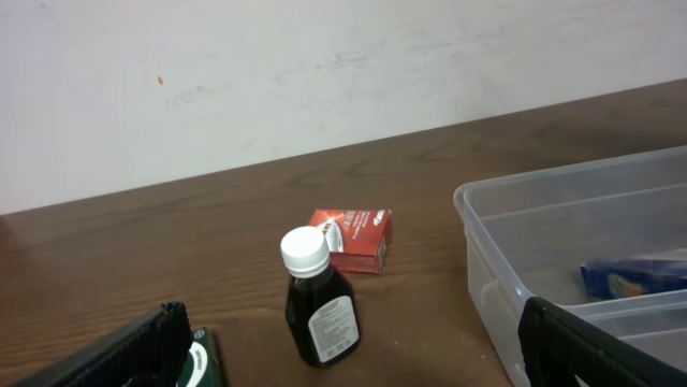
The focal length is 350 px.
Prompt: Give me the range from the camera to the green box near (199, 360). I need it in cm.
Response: 26.0

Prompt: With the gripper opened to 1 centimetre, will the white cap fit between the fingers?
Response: No

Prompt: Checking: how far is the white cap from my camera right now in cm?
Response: 21.7

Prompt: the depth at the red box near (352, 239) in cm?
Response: 34.2

